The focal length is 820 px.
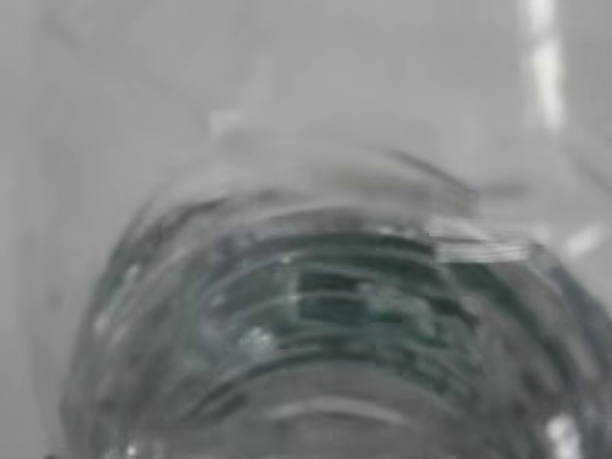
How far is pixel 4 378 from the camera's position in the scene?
0.194 metres

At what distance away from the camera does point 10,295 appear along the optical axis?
0.706 ft

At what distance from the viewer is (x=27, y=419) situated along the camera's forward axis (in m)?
0.187

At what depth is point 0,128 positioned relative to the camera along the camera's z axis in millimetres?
274
